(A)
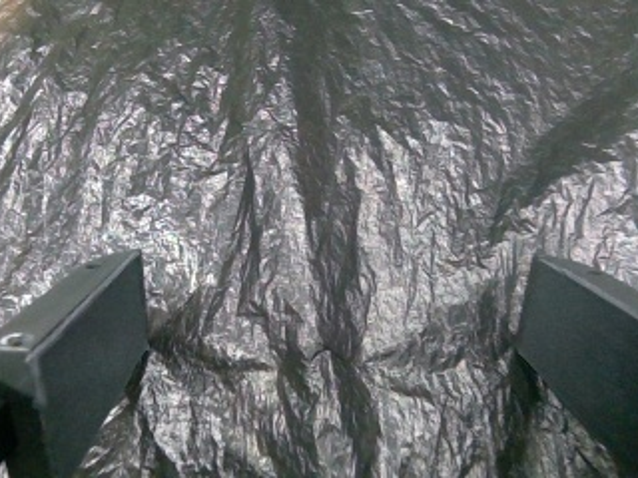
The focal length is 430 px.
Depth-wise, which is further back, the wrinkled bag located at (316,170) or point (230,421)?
The wrinkled bag located at (316,170) is farther.
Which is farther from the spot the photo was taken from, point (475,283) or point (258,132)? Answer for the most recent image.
Point (258,132) is further away.
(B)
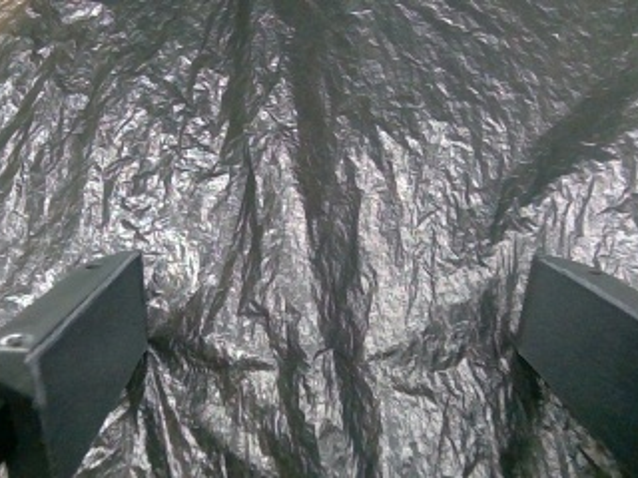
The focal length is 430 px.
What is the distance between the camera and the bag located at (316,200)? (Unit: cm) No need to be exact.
The bag located at (316,200) sits about 14 cm away.
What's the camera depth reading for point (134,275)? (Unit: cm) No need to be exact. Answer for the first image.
8 cm, roughly.
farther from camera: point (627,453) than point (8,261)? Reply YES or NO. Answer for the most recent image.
NO
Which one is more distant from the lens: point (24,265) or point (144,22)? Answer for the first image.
Point (144,22) is the more distant one.
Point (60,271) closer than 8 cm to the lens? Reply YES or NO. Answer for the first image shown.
NO
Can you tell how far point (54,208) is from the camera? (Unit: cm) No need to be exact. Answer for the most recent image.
The camera is 13 cm from point (54,208).
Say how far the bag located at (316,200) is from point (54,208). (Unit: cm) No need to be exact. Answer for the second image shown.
Looks like 8 cm.
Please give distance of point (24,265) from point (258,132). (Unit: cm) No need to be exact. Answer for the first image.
8 cm or so.
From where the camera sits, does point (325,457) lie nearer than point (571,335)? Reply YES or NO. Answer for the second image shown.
NO
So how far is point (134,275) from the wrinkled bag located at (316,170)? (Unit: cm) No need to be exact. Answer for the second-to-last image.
Looks like 7 cm.
